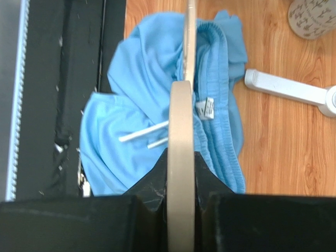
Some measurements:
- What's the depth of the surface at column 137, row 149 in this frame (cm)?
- About 40.9 centimetres from the camera.
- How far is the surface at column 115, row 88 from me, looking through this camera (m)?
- About 0.419 metres from the camera.
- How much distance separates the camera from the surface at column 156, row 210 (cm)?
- Maybe 6.4 centimetres.
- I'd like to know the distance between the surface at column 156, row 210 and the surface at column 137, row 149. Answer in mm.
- Just about 349 millimetres.
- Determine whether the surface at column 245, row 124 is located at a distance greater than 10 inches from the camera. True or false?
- true
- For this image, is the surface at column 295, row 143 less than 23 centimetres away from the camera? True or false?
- false
